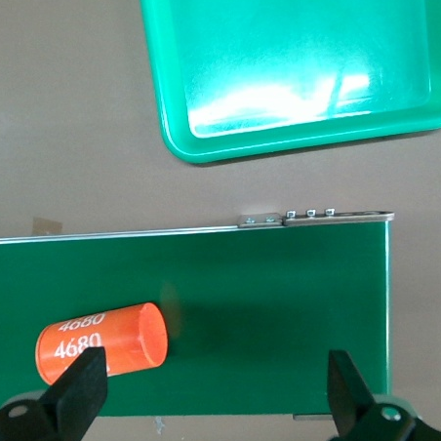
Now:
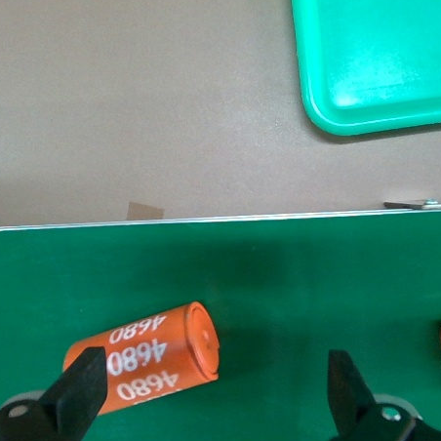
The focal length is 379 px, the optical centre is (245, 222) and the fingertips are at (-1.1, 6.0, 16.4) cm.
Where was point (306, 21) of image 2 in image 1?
[161, 70]
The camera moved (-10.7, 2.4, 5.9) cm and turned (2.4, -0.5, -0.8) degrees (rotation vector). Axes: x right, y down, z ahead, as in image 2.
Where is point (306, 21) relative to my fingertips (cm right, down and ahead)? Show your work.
Same point in image 1: (161, 70)
Lens distortion: small
With the camera's turn undone = (161, 70) rotated by (-2.4, 0.5, 0.8) degrees = (168, 87)
Parallax in x = 168 − 306 = -138 px
Pixels from centre = 168 − 245 = -77 px
Depth = (focal length × move right − pixels from centre × move ahead) ÷ parallax = (379 × (-10.7) − (-77) × 5.9) ÷ (-138) = (-4055.3 − (-454.3)) ÷ (-138) = -3601 ÷ (-138) = 26.1 cm
Right of the camera = (x − centre x) × depth ÷ focal length = (306 − 245) × 26.1 ÷ 379 = 4.2 cm
Down from the camera = (y − centre y) × depth ÷ focal length = (21 − 222) × 26.1 ÷ 379 = -13.8 cm
Offset = (right, down, depth) − fingertips = (4.2, -13.8, 26.1) − (-1.1, 6.0, 16.4) = (5.3, -19.8, 9.7) cm
Is that point where the fingertips would close? no
